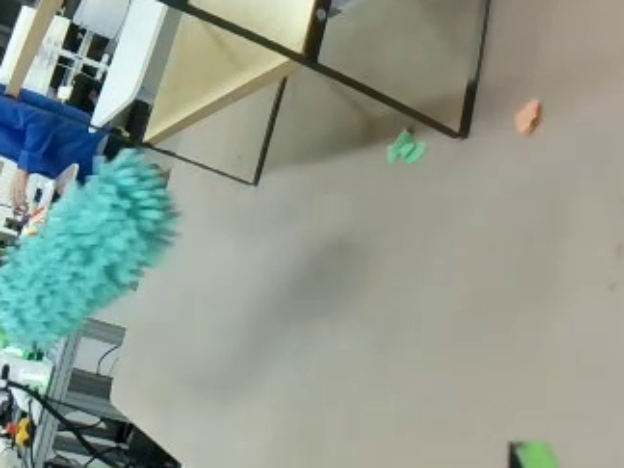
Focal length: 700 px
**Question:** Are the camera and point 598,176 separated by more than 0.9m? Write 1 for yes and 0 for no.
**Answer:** 0

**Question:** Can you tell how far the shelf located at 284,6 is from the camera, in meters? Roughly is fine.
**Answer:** Around 0.54m.

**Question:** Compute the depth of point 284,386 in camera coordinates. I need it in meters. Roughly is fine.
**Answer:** Around 0.68m.

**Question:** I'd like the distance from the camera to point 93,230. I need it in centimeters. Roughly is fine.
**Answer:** Around 56cm.

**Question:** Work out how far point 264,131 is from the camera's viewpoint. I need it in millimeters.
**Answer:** Around 911mm.

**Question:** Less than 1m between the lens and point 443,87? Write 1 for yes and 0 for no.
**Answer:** 1

